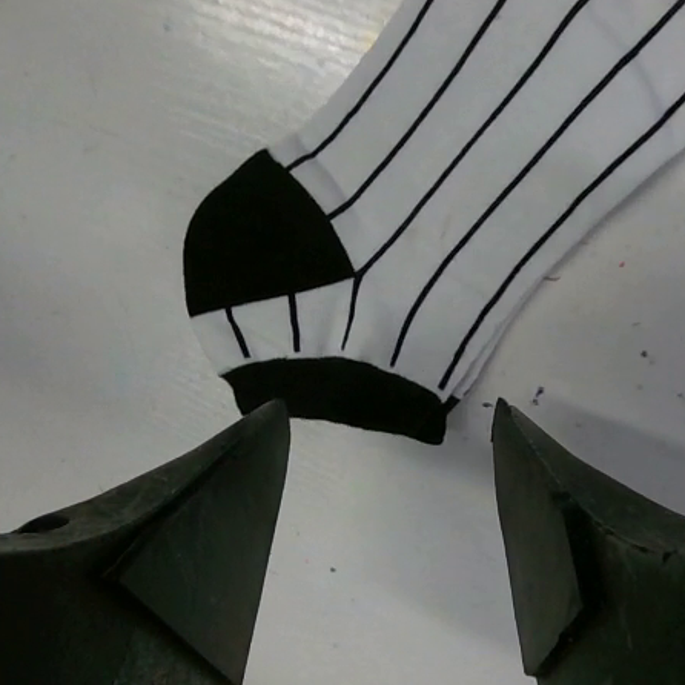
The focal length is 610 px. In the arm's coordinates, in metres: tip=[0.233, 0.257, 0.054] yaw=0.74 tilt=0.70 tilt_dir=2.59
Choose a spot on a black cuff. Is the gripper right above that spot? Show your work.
Black cuff: pixel (330, 389)
Spot straight below the gripper: (419, 382)
Gap right in the image ~ -0.027 m
Gap up in the image ~ -0.003 m
Image right, in the arm's axes = (cos(yaw), sin(yaw)) = (cos(0.74), sin(0.74)) = (0.738, 0.674)
Image up, in the arm's axes = (-sin(yaw), cos(yaw)) = (-0.674, 0.738)
Move = gap right * image right + gap up * image up = -0.027 * (0.738, 0.674) + (-0.003) * (-0.674, 0.738) = (-0.018, -0.020) m
New position = tip + move = (0.233, 0.257) + (-0.018, -0.020) = (0.215, 0.237) m
Length of the move = sqrt((-0.018)**2 + (-0.020)**2) = 0.027 m
Lined up (within 0.02 m)? 0.027 >= 0.02, so no
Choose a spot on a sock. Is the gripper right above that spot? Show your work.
Sock: pixel (361, 263)
Spot straight below the gripper: (419, 382)
Gap right in the image ~ -0.018 m
Gap up in the image ~ 0.035 m
Image right, in the arm's axes = (cos(yaw), sin(yaw)) = (cos(0.74), sin(0.74)) = (0.738, 0.674)
Image up, in the arm's axes = (-sin(yaw), cos(yaw)) = (-0.674, 0.738)
Move = gap right * image right + gap up * image up = -0.018 * (0.738, 0.674) + 0.035 * (-0.674, 0.738) = (-0.037, 0.014) m
New position = tip + move = (0.233, 0.257) + (-0.037, 0.014) = (0.196, 0.271) m
Length of the move = sqrt((-0.037)**2 + 0.014**2) = 0.040 m
Lined up (within 0.02 m)? 0.040 >= 0.02, so no
